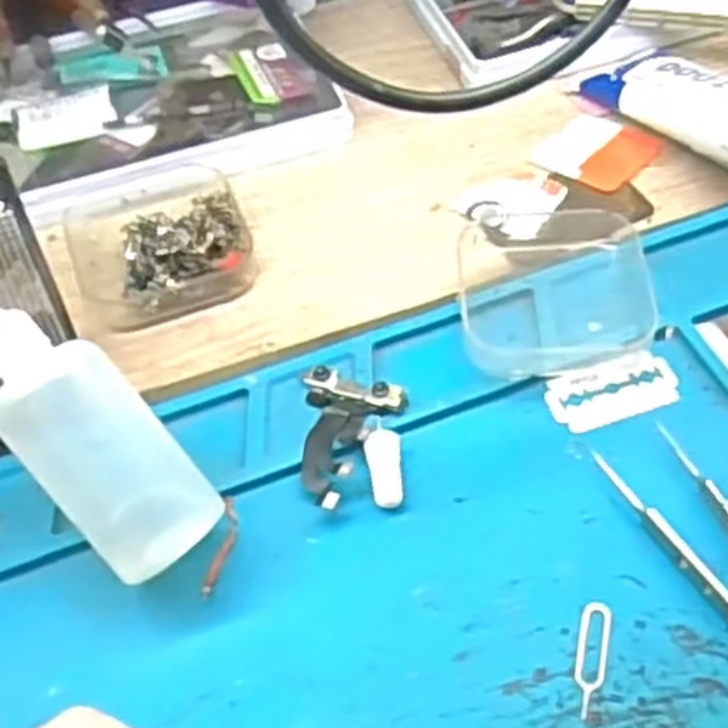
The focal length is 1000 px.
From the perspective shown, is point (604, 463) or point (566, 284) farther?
point (566, 284)

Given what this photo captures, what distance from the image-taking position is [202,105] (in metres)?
0.421

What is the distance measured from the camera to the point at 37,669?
27.4cm

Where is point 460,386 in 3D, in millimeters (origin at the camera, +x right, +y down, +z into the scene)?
(31, 7, 324)

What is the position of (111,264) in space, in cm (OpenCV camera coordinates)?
(-9.4, -3.7, 38.2)

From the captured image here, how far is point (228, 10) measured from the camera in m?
0.462

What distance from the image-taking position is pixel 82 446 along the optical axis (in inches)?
10.66

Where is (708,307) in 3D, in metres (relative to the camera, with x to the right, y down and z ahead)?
(0.116, -0.019, 0.334)

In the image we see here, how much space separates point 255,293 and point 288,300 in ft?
0.040

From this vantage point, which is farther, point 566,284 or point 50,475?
point 566,284

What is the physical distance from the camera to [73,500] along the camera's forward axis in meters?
0.273

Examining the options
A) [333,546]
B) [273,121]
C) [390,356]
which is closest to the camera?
[333,546]

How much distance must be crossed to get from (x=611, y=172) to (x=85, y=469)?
0.232m

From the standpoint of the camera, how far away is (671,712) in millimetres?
254

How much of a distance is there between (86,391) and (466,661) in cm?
12.5

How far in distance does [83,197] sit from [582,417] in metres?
0.206

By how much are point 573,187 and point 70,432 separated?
215 mm

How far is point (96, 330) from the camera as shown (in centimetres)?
36.2

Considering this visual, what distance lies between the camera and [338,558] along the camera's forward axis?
293mm

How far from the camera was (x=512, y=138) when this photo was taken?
1.359 ft

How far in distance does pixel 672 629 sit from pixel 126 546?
152 mm

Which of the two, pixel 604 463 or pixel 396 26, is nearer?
pixel 604 463

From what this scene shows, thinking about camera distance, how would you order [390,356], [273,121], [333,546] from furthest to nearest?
[273,121] > [390,356] > [333,546]
